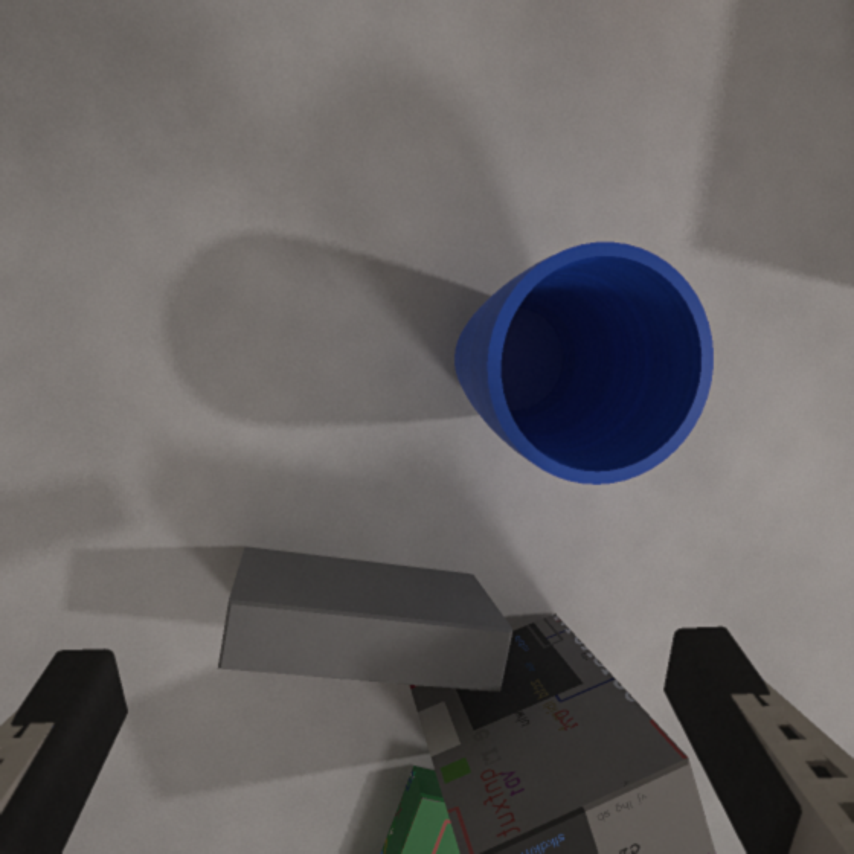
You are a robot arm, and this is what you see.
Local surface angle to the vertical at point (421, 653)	90°
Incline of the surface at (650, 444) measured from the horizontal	87°
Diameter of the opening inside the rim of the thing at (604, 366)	1.8 in
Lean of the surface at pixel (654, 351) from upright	5°
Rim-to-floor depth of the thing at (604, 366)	2.4 in
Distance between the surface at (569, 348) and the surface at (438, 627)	3.5 in
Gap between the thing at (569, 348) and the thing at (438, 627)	1.8 in
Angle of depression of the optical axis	77°
